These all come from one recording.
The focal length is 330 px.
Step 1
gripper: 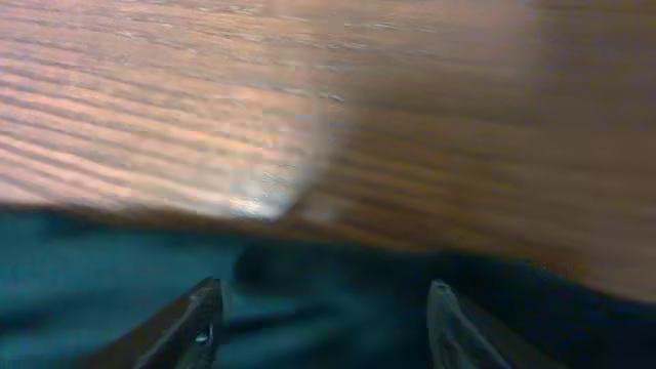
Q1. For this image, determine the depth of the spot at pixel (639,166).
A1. 9.2 centimetres

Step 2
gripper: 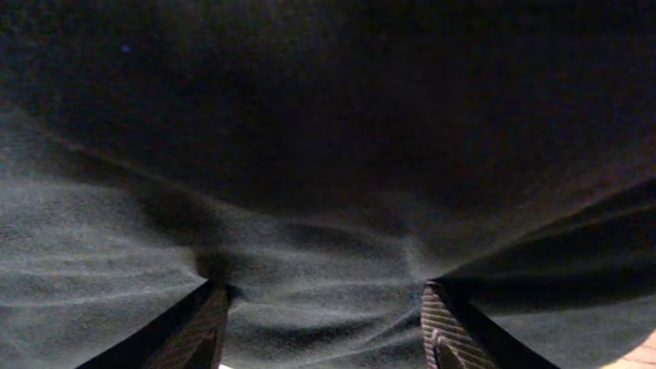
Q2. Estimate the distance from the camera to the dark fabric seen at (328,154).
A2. 7.1 centimetres

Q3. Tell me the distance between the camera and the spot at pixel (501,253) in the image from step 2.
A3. 9.1 centimetres

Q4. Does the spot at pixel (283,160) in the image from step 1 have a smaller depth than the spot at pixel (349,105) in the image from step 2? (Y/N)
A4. N

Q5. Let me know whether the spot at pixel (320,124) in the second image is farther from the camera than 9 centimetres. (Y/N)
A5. N

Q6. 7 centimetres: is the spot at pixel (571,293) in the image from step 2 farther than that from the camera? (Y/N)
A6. Y

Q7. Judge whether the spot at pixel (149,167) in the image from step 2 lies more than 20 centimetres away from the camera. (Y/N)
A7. N

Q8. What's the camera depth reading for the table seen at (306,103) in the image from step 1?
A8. 11.1 centimetres

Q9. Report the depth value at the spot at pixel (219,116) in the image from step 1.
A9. 11.8 centimetres

